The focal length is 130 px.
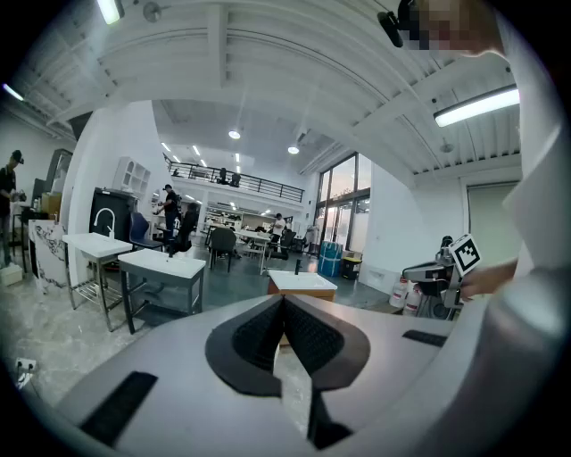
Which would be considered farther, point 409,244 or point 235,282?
point 409,244

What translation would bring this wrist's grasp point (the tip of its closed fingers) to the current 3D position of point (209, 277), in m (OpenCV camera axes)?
(-1.171, 0.703, 1.791)

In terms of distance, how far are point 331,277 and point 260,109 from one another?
3.67 meters

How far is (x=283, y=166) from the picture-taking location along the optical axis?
694.5cm

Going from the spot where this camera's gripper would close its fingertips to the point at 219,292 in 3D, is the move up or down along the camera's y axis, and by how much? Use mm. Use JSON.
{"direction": "down", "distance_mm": 757}

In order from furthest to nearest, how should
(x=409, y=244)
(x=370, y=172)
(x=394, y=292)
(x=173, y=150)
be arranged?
(x=173, y=150) → (x=370, y=172) → (x=409, y=244) → (x=394, y=292)

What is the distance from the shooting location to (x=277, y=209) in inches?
275.83

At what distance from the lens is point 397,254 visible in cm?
240.2

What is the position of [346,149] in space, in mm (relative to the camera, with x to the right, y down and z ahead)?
(2464, -3107, 4518)

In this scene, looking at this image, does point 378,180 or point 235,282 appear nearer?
point 235,282

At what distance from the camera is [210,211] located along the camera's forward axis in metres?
6.14

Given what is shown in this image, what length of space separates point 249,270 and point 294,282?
67.85 inches

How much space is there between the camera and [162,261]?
936 millimetres

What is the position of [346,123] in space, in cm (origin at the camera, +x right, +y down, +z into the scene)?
(88.8, -148.3, 150.2)

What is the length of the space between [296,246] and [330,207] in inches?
93.29

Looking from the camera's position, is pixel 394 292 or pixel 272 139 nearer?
pixel 394 292

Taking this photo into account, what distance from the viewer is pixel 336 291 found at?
2.40 meters

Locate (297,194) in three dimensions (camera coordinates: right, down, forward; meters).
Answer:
(0.766, -1.885, 7.074)

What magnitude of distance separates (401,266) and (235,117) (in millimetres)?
7405

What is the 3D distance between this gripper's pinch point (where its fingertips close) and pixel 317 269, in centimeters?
399.2

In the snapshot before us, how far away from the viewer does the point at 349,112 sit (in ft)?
4.38

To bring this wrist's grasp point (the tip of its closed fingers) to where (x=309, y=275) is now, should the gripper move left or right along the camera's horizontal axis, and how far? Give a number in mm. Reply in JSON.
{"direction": "right", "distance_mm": 287}

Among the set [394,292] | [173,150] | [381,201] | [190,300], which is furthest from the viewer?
[173,150]

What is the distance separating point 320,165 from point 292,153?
154.6 cm

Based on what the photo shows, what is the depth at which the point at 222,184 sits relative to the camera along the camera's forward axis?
20.694ft

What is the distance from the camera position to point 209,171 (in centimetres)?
612.4

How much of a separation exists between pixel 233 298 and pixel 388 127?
3.07 metres
